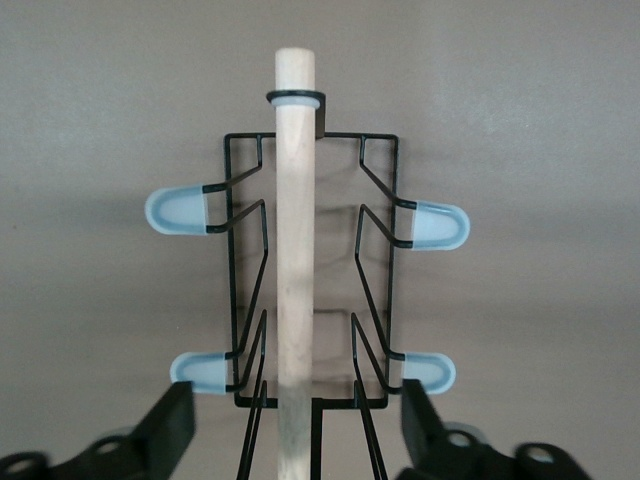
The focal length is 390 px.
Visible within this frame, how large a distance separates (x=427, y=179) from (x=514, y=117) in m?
0.080

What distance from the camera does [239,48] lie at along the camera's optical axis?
11.30 inches

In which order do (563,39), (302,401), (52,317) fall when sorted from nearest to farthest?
(302,401) → (563,39) → (52,317)

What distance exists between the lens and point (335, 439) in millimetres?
347

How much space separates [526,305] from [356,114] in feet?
0.693

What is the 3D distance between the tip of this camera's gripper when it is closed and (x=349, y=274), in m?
0.163

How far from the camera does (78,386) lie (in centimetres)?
33.9

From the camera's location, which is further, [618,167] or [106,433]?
[106,433]

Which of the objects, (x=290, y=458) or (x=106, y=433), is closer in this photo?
(x=290, y=458)

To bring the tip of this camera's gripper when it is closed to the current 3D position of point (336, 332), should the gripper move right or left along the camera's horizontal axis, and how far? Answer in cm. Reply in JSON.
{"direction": "right", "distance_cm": 2.2}

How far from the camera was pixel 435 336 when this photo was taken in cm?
32.9

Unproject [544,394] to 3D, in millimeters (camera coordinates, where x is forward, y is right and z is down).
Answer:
(339, 195, 132)

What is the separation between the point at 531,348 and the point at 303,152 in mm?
295

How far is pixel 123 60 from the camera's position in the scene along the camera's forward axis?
0.948ft

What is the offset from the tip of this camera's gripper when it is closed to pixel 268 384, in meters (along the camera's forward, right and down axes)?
(0.172, -0.037, 0.060)

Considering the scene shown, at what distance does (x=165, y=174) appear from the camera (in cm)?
30.5

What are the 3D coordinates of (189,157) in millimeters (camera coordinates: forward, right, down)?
(302, -104, -68)

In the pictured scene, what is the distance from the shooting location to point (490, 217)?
31.0 centimetres

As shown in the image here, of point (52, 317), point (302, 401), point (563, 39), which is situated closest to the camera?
point (302, 401)

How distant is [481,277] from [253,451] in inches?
9.86

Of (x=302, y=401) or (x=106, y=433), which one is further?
(x=106, y=433)

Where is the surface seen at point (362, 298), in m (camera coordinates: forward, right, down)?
(0.323, 0.033, 0.045)

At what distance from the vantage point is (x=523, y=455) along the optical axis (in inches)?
3.87

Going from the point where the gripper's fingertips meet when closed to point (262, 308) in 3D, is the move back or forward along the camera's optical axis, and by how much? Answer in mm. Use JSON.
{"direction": "forward", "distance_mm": 160}

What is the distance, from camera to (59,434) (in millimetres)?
347

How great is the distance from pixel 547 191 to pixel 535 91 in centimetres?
7.7

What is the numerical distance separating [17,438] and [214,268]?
9.61 inches
